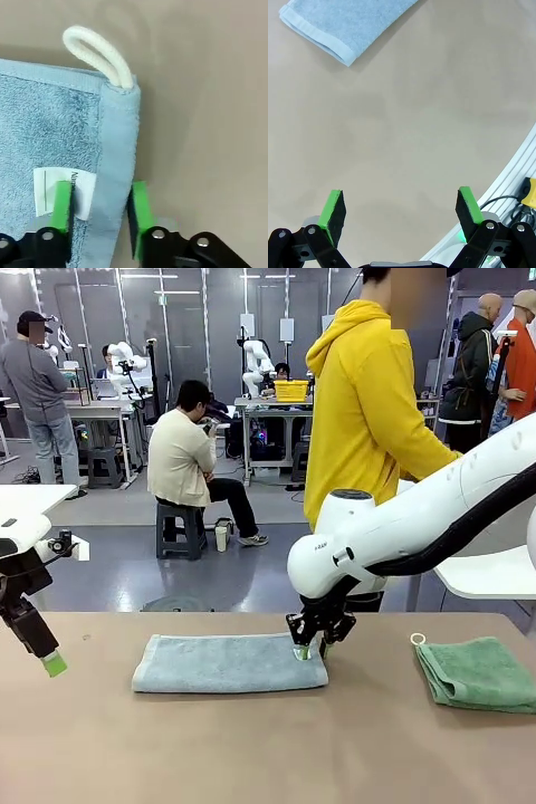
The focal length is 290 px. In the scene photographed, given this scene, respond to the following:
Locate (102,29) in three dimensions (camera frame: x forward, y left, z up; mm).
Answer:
(127, 14, 48)

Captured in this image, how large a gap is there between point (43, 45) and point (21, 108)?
0.033m

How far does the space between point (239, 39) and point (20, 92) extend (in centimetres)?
11.1

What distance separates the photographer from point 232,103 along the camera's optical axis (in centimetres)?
14.1

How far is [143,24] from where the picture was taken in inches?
4.99

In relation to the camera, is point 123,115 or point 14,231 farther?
point 14,231

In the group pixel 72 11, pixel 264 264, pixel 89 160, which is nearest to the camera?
pixel 72 11

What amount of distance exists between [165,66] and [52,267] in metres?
0.099

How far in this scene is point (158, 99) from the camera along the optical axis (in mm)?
139

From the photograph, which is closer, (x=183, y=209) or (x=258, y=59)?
(x=258, y=59)

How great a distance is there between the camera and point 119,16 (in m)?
0.125

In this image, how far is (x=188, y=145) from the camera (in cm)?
14.7

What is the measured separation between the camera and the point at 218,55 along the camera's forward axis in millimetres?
133

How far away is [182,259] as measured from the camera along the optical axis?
0.096 meters

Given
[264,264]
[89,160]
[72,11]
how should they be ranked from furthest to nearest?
[264,264]
[89,160]
[72,11]

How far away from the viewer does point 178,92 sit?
0.453ft

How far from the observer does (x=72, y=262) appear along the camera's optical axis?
6.50 inches

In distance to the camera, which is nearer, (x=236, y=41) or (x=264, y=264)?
(x=236, y=41)

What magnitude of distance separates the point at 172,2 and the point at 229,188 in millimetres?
103

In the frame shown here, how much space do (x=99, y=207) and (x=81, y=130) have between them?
4.0 centimetres

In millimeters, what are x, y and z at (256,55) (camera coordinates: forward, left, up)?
(133, -63, 39)

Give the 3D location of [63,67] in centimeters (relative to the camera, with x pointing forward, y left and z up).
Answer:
(13.0, 3.3, 3.1)

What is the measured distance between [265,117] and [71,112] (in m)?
0.101
